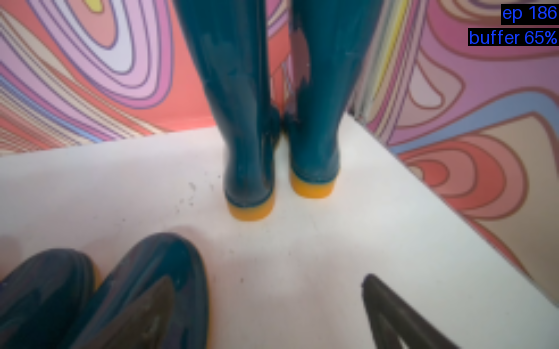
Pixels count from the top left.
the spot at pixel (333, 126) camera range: 18.1 cm.
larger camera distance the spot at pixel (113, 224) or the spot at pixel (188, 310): The spot at pixel (113, 224).
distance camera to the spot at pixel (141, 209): 24.3 cm.
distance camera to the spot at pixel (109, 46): 31.9 cm.
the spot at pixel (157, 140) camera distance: 35.8 cm.
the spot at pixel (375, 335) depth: 8.6 cm.
